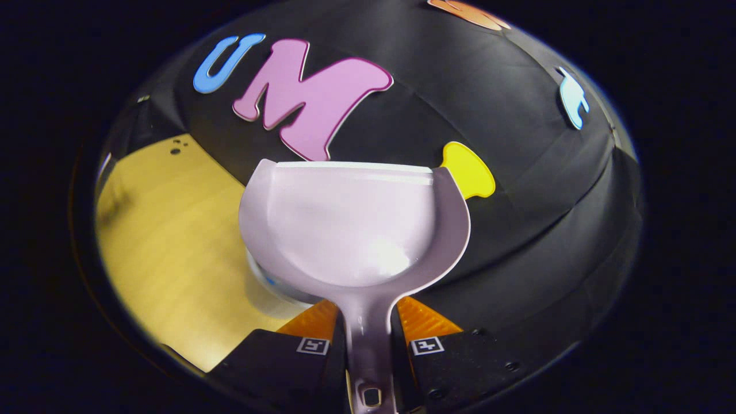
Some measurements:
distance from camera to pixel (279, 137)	0.384 m
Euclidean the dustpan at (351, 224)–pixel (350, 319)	0.100 m
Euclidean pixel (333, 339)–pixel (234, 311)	0.436 m
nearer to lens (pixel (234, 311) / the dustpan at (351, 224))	the dustpan at (351, 224)
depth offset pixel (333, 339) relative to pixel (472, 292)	-0.366 m
